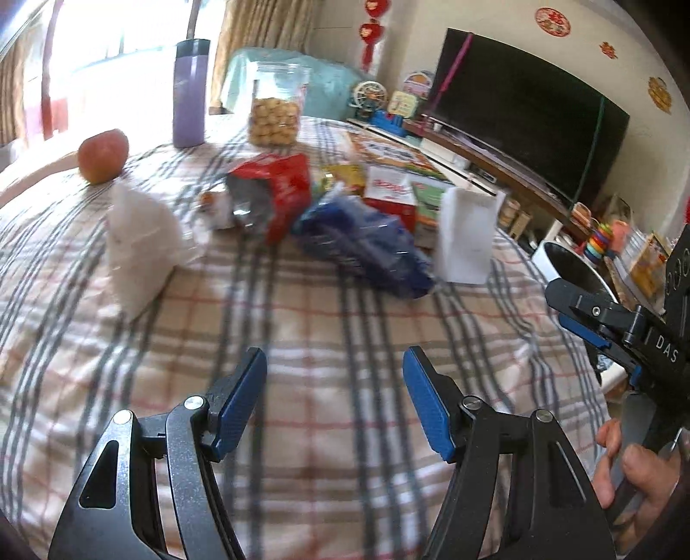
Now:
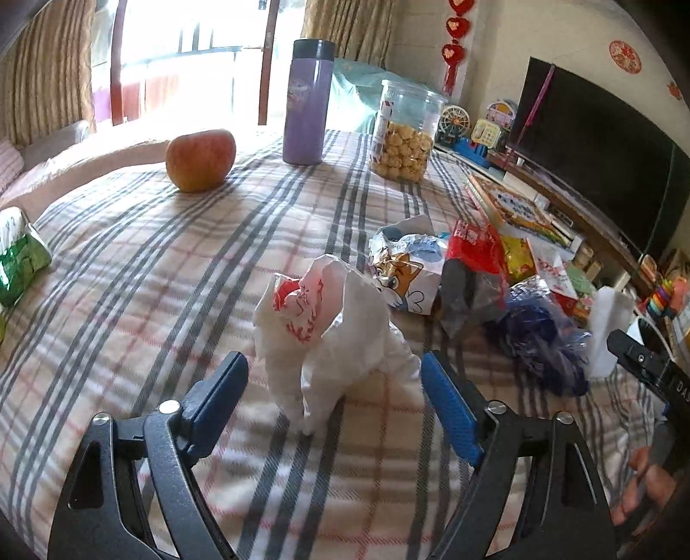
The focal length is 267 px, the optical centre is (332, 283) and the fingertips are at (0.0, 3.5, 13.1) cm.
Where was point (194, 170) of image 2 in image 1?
[97, 166]
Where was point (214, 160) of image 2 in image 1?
[111, 155]
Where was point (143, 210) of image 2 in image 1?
[61, 203]
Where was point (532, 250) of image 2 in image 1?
[373, 174]
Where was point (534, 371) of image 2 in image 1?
[351, 268]
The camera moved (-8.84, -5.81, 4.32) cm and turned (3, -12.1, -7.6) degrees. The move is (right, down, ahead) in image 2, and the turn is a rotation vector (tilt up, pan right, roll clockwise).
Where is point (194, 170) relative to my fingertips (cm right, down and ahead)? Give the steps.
Match in image 1: (97, 166)
Lens distortion: too large to triangulate
Depth by eye ≈ 25.9 cm
Right of the camera ≈ -15.9 cm
Down from the camera ≈ -13.1 cm
From the fingertips = (right, down, depth) − fingertips = (-15.9, -13.1, 25.9) − (0.0, 3.5, 13.1) = (-15.9, -16.6, 12.8) cm
Between the fingers? no
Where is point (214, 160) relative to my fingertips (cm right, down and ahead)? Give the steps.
Match in image 1: (111, 155)
Lens distortion: too large to triangulate
Depth by eye ≈ 26.9 cm
Right of the camera ≈ -13.9 cm
Down from the camera ≈ -14.5 cm
From the fingertips = (right, down, depth) − fingertips = (-13.9, -14.5, 26.9) − (0.0, 3.5, 13.1) = (-13.9, -18.0, 13.8) cm
Between the fingers? no
